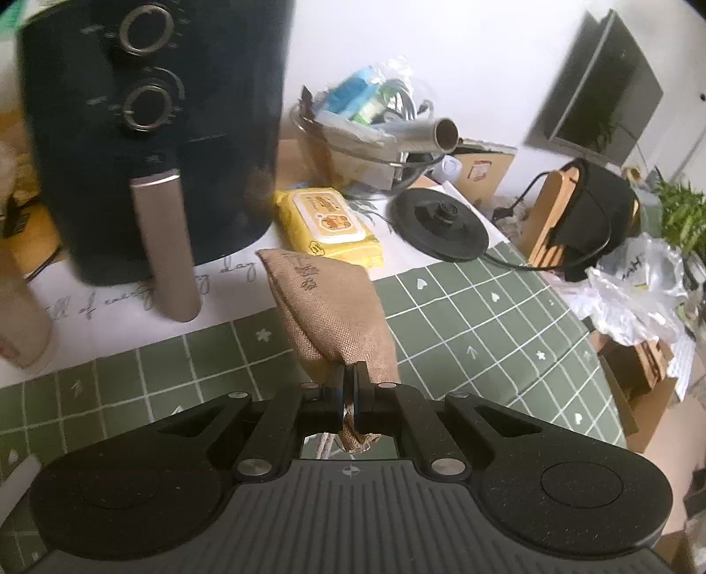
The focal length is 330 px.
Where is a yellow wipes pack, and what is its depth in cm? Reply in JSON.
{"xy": [320, 224], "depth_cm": 34.8}
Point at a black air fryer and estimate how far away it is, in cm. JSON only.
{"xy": [153, 108], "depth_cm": 16.0}
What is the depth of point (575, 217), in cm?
48.8
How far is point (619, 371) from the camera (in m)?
0.54
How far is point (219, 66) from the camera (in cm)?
17.3
